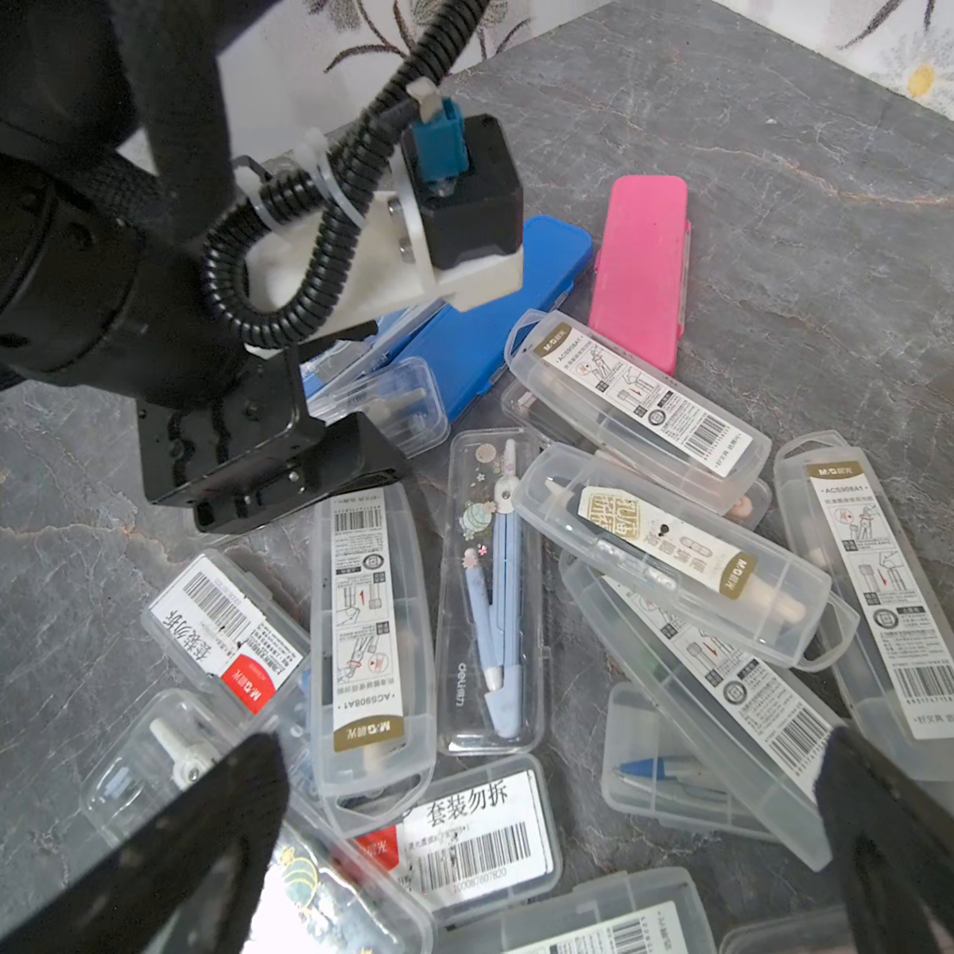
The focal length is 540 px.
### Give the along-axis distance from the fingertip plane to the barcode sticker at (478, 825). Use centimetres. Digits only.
6

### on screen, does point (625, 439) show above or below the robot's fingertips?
above

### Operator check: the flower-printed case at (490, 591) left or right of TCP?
left

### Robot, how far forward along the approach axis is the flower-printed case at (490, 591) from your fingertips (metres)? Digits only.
0.13

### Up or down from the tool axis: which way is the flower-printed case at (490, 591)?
down

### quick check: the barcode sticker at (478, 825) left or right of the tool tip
left

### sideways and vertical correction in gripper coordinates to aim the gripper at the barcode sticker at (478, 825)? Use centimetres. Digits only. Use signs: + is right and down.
(-2, 11)

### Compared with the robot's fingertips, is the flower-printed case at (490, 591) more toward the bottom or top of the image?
top

